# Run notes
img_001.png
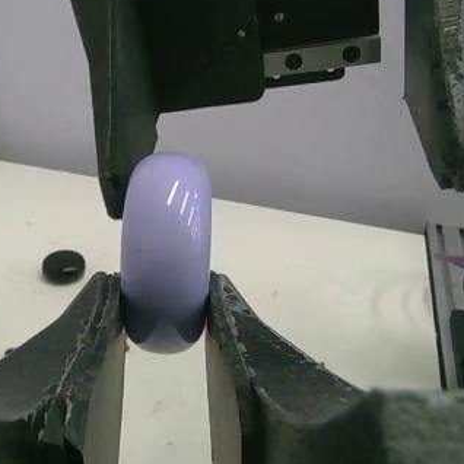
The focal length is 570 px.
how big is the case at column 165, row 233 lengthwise About 4.6 centimetres.
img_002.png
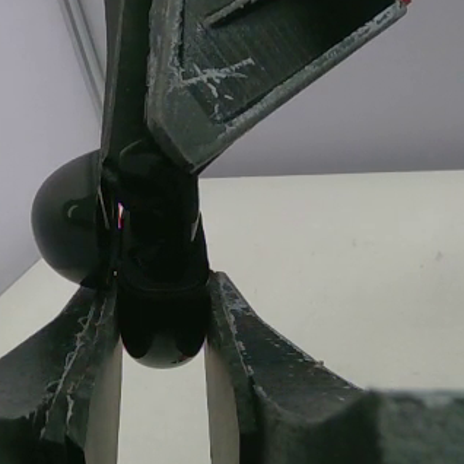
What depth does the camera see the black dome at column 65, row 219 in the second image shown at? About 12.1 centimetres.
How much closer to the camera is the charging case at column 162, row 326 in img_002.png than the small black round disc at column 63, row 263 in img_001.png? 52.4 centimetres.
